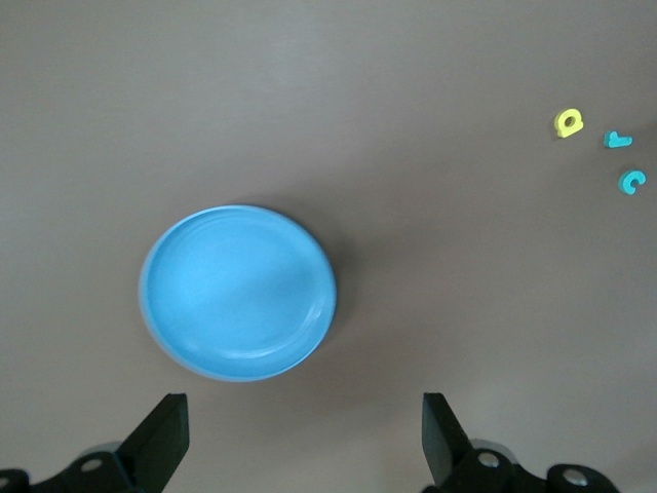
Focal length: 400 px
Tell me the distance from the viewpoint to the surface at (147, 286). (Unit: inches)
15.9 inches

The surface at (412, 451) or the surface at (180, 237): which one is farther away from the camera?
the surface at (412, 451)

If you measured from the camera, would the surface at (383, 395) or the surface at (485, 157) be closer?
the surface at (485, 157)

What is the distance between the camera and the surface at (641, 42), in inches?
15.3 inches

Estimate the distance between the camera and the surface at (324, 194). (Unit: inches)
16.2 inches

